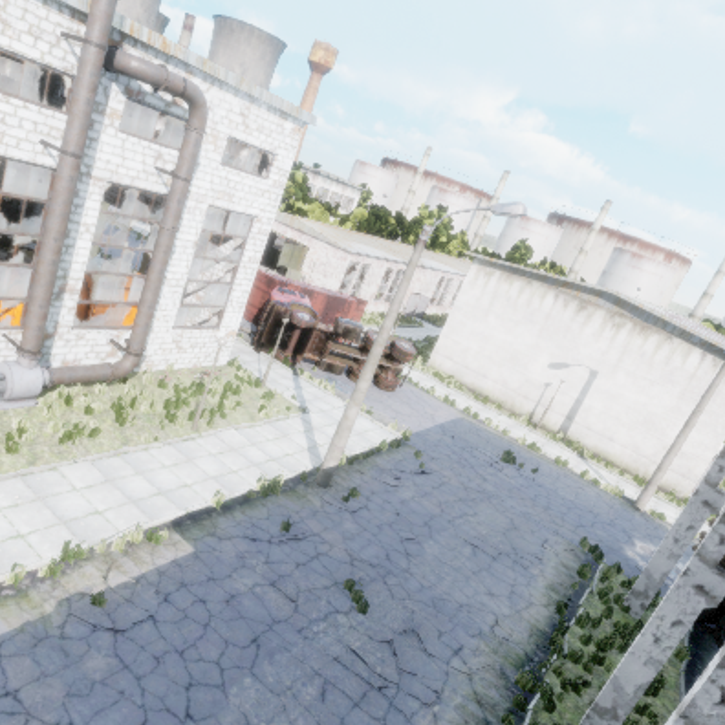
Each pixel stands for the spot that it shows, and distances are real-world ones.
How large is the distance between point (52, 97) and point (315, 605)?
105 ft

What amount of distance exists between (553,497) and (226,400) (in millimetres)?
15263

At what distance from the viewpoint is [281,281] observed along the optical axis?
3347cm

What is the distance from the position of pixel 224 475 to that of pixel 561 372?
976 inches

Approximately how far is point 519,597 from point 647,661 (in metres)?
5.16

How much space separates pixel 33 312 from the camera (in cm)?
1608

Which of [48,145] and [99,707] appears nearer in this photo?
[99,707]

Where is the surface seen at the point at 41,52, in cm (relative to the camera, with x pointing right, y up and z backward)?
(-833, 802, -1434)

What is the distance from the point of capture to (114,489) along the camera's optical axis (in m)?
14.8

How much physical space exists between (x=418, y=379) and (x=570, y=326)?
30.5 ft

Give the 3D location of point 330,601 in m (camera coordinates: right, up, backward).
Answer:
(-0.85, -5.87, -14.30)

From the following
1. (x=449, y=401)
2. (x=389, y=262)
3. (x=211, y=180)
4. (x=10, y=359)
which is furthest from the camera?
(x=389, y=262)

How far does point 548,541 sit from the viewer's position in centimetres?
2254

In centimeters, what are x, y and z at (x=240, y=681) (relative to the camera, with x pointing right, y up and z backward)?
(-239, -617, -1102)

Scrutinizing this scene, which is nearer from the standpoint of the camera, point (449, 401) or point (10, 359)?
point (10, 359)

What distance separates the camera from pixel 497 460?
2853 cm

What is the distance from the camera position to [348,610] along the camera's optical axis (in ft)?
46.8

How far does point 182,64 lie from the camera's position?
1794cm

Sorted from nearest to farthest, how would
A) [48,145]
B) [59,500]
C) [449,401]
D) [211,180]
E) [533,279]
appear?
[59,500]
[48,145]
[211,180]
[449,401]
[533,279]

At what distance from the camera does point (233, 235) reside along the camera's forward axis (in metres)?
23.4

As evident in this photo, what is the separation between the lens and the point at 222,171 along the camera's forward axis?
2125 centimetres

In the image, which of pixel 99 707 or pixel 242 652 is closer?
pixel 99 707

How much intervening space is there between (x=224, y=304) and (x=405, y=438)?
9.95m
